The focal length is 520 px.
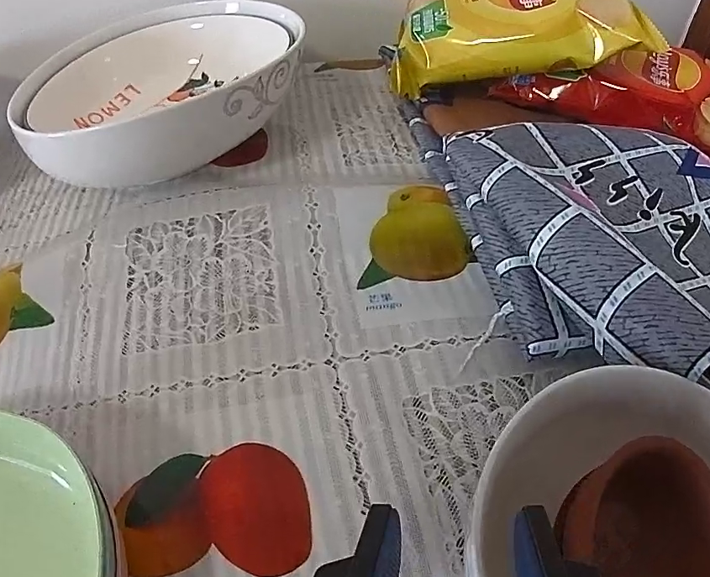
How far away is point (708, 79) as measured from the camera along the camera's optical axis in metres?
0.30

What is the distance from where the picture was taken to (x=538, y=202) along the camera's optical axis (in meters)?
0.21

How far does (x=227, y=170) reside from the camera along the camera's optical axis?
0.31m

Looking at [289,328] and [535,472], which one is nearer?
[535,472]

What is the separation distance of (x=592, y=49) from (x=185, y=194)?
26.5 centimetres

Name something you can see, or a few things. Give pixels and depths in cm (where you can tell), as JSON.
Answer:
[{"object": "terracotta bowl", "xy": [666, 527], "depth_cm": 13.0}, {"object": "large white bowl", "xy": [128, 150], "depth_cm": 24.7}, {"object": "folded grey checked cloth", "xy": [649, 250]}]

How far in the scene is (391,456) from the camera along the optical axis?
0.19m

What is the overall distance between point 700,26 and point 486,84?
1.032ft

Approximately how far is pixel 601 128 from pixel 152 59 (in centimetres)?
32.2

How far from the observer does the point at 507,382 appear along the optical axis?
212 millimetres

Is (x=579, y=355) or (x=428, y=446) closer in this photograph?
(x=428, y=446)

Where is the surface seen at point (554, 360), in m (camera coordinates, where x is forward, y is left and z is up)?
(0.219, -0.090, -0.031)

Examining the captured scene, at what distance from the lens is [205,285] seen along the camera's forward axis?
24.9 cm

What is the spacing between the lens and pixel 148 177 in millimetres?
275

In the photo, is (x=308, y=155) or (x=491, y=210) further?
(x=308, y=155)

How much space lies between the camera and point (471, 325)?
23.4cm

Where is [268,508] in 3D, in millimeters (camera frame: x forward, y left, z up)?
(178, 35, -79)

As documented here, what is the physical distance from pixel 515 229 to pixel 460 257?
50 mm
